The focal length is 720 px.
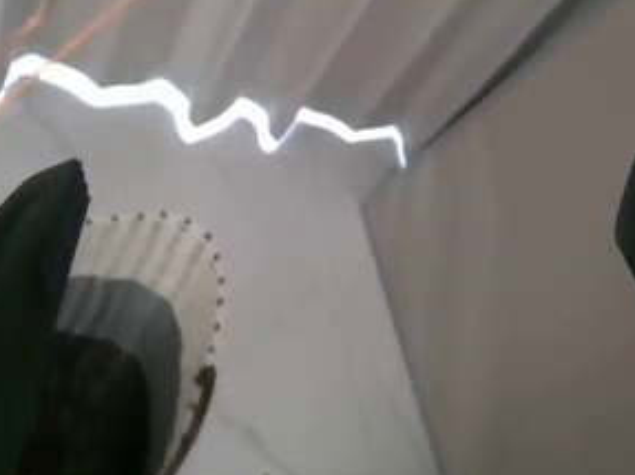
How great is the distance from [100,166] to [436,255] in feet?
2.342

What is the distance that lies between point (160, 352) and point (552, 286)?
68.1cm

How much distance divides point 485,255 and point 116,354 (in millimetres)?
711

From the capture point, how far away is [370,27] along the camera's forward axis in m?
1.472

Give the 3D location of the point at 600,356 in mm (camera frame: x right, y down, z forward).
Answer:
(458, 194, 1184)

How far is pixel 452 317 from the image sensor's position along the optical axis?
4.754 feet

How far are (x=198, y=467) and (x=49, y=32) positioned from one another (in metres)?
0.845

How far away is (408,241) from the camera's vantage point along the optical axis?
1.568 meters

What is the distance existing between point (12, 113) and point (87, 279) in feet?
1.940

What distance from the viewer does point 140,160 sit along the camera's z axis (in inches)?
58.52

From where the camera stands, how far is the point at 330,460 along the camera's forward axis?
1355mm

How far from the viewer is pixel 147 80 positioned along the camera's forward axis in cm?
152.3

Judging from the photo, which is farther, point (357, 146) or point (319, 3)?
point (357, 146)

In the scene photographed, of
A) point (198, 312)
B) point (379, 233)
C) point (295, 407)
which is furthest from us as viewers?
point (379, 233)

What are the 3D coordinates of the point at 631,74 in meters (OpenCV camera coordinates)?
(0.517, -0.271, 1.176)

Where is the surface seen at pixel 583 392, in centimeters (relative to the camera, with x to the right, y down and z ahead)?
(43.5, 25.5, 120.2)

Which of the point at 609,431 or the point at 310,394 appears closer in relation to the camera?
the point at 609,431

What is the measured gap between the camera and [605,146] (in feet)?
3.959

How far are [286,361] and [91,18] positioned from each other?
75.2cm

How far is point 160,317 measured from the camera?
3.398 ft

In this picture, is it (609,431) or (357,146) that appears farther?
(357,146)

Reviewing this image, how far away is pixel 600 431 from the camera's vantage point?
3.849 feet

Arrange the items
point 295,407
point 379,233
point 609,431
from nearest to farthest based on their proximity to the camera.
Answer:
point 609,431 → point 295,407 → point 379,233
